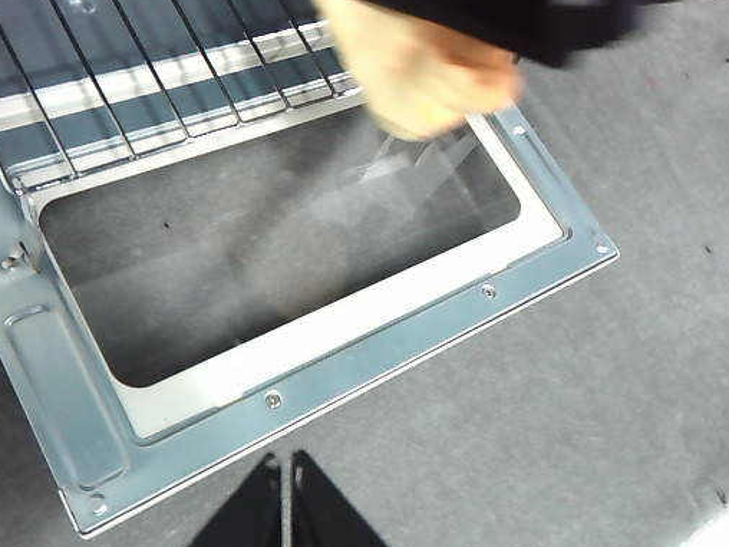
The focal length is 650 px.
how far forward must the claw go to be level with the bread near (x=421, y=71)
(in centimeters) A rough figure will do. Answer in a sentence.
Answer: Ignoring sideways offset, the bread near (x=421, y=71) is ahead of the fingertips along the approach axis by 10cm.
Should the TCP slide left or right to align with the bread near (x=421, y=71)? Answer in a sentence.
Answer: For alignment with the bread near (x=421, y=71), the direction of travel is right.
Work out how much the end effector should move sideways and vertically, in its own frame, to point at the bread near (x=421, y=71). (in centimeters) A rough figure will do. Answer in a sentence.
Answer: To line the gripper up with the bread near (x=421, y=71) in its own frame, it should move 4cm to the right and 7cm up.
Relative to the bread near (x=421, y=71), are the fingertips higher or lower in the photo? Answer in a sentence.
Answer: In the photo, the fingertips appear lower than the bread near (x=421, y=71).
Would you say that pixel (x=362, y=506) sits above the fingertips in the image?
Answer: No.
